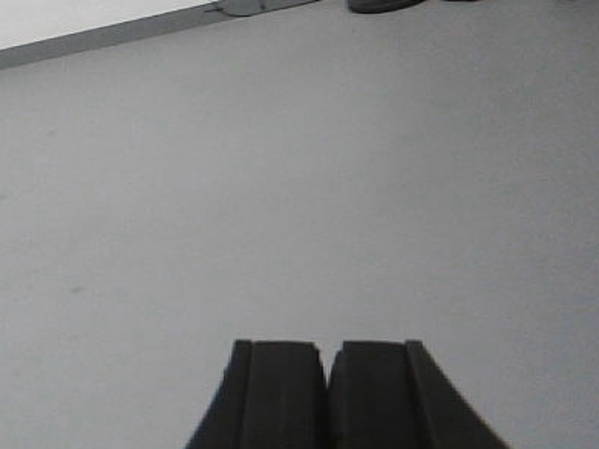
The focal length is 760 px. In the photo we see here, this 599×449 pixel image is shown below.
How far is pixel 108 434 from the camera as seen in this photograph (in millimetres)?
1453

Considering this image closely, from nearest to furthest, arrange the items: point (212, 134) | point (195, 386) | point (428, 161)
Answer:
point (195, 386), point (428, 161), point (212, 134)

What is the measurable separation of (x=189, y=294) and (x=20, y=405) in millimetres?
410

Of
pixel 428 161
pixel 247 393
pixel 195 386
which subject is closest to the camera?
pixel 247 393

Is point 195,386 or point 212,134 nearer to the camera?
point 195,386

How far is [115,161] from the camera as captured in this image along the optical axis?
247.0 centimetres

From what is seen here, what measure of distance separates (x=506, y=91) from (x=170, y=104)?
1211mm

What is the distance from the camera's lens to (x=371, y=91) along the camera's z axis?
96.88 inches

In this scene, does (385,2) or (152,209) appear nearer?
(152,209)

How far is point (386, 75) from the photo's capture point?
253.6 centimetres

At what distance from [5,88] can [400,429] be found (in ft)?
11.696

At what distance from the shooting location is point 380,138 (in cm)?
217.5

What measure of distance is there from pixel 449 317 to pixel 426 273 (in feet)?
0.500

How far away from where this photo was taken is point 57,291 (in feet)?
6.272

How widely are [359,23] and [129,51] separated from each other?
3.566ft

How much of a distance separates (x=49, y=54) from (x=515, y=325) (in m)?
2.846

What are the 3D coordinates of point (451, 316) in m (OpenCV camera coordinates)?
(0.297, 0.179, 1.483)

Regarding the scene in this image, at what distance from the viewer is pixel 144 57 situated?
3302mm

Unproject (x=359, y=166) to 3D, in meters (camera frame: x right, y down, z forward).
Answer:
(0.166, -0.160, 2.070)

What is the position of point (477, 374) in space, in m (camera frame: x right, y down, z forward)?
(0.314, 0.265, 1.345)

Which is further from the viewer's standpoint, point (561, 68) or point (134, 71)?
point (134, 71)

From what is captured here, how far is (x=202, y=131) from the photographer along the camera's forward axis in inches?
98.99

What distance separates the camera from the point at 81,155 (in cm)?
258.1
